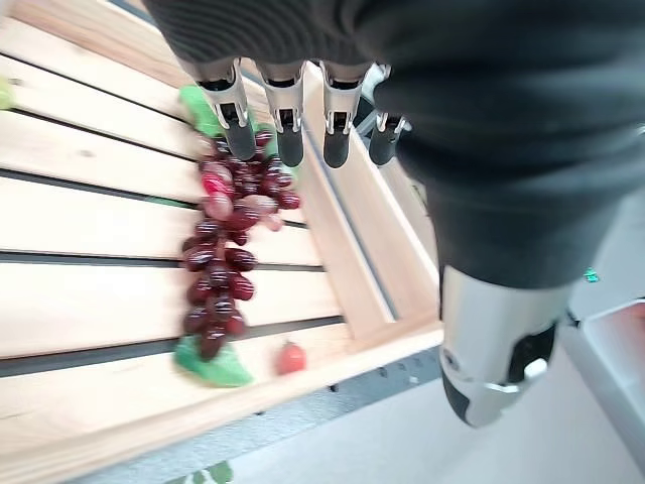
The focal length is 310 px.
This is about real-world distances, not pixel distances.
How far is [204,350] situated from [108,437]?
80 millimetres

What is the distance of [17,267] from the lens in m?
0.199

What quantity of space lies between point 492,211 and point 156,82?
1.388ft

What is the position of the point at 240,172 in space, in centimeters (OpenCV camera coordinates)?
(-9.6, -9.4, 34.4)

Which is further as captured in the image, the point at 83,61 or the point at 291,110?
the point at 83,61

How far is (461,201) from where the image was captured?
64 millimetres

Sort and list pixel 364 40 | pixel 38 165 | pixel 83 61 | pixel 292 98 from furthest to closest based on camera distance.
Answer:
1. pixel 83 61
2. pixel 38 165
3. pixel 292 98
4. pixel 364 40

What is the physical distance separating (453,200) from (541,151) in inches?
0.66

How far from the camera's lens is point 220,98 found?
12.8 cm

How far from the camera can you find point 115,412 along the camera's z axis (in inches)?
7.83

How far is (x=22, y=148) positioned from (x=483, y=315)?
0.321 m

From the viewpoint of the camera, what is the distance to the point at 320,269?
1.273ft

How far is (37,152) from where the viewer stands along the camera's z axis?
0.240 meters

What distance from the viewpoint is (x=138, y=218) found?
268 mm

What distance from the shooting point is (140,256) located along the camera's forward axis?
0.831 ft

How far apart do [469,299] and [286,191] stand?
317 mm

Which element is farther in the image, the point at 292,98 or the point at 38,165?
the point at 38,165

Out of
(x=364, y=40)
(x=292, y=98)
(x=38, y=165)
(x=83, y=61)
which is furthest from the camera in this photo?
(x=83, y=61)

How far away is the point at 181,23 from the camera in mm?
73

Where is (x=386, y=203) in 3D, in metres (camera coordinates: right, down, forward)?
(0.067, -0.066, 0.368)

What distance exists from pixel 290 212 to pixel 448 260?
34.1cm

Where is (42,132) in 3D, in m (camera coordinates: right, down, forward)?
(-0.226, -0.100, 0.250)

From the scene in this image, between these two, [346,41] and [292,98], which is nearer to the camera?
[346,41]
